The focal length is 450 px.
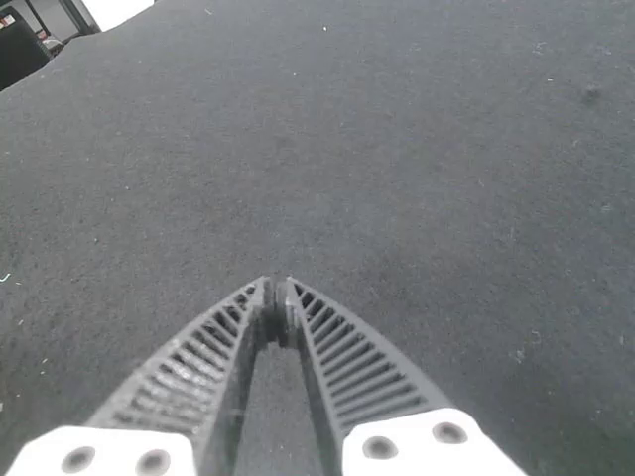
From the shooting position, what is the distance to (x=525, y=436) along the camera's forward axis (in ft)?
0.511

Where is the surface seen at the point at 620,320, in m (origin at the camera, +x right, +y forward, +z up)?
(0.110, 0.169, -0.031)

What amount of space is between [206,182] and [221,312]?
0.538 feet

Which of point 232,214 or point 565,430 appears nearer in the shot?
point 565,430

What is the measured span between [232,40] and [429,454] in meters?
0.343

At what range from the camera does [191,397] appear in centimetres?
8.9

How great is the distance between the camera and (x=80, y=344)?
0.731 ft

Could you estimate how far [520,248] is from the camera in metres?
0.195

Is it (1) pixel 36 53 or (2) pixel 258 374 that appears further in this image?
(1) pixel 36 53

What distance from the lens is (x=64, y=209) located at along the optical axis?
282 mm

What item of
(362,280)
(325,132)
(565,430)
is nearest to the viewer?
(565,430)

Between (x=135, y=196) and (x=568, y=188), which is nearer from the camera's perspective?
(x=568, y=188)

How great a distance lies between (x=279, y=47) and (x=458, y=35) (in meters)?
0.126

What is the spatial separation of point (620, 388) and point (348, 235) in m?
0.124

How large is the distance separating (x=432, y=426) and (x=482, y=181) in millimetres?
163

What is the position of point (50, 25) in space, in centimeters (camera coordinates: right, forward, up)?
(-145.5, 234.2, 112.0)

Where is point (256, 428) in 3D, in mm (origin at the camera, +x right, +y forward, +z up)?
(-28, 179, -76)

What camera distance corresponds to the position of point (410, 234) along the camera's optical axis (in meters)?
0.213

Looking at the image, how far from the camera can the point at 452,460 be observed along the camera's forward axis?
7.4 centimetres

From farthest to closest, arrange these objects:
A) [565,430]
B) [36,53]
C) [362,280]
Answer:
[36,53], [362,280], [565,430]

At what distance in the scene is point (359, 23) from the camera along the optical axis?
1.047ft

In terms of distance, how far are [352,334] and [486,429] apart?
84 mm

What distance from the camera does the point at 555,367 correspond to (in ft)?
0.544
